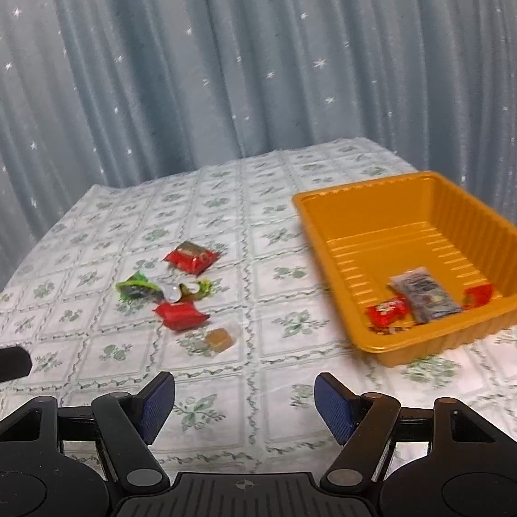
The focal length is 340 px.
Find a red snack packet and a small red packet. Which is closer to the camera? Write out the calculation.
Red snack packet: pixel (177, 316), depth ≈ 34.9 cm
Small red packet: pixel (477, 297), depth ≈ 27.2 cm
Compare the depths: 27.2 < 34.9
Answer: small red packet
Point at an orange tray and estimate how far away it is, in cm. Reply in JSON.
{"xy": [370, 231], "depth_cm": 43.0}
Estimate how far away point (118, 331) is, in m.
0.389
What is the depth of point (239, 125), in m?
0.807
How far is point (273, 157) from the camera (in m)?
0.771
